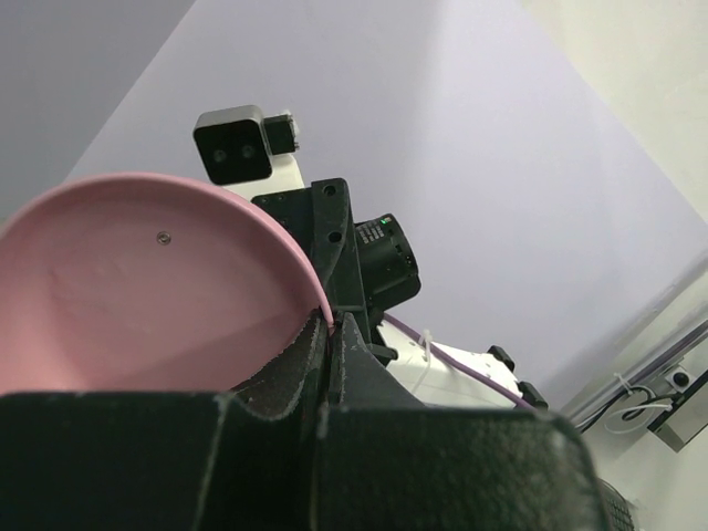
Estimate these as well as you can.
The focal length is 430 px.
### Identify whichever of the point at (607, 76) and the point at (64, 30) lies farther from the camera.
point at (607, 76)

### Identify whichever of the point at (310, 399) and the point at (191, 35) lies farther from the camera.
point at (191, 35)

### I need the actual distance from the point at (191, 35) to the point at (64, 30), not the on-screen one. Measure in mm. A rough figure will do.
218

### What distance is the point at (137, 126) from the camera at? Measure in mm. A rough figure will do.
781

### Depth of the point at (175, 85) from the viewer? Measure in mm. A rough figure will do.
762

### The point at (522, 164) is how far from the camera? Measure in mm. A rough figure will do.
777

